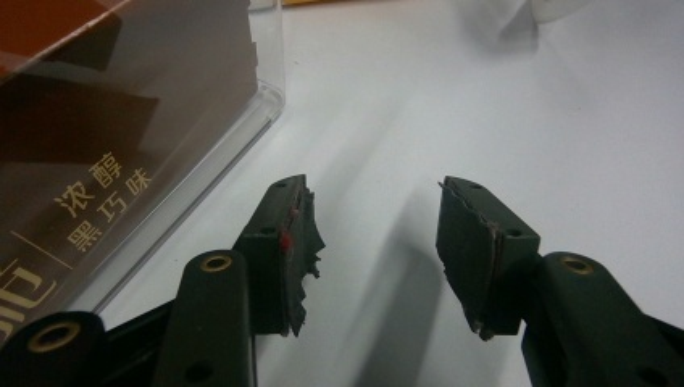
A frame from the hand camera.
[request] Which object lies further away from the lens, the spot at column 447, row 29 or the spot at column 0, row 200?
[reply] The spot at column 447, row 29.
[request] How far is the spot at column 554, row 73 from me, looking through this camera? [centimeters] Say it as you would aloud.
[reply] Seventeen centimetres.
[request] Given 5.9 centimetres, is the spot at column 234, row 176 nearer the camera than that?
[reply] No.
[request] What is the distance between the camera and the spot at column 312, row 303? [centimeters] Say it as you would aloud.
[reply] Ten centimetres.
